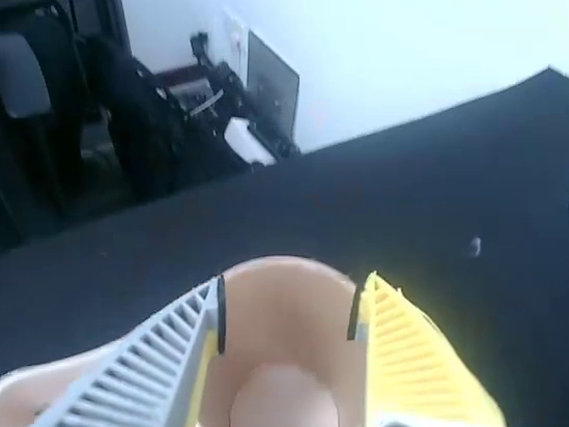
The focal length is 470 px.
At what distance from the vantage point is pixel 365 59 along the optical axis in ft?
2.287

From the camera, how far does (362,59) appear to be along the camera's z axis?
2.307 ft

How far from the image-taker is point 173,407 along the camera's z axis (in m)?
0.085

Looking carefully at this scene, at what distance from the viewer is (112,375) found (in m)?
0.088

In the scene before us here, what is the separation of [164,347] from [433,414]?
5.3cm

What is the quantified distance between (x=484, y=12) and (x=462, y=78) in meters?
0.077

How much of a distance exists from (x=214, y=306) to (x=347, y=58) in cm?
67.7

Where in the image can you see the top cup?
(283, 411)

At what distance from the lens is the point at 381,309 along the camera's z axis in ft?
0.363

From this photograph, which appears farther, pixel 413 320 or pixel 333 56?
pixel 333 56

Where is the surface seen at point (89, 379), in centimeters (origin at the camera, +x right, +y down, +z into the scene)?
(-3.5, 3.0, 8.5)

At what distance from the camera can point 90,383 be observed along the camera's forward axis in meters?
0.084

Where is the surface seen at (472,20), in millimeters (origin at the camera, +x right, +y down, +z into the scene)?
(208, -215, 535)

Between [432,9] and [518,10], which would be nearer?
[518,10]

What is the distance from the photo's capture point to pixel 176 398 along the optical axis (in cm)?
8.7

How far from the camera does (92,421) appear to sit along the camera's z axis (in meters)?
0.077

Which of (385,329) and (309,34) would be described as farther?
(309,34)
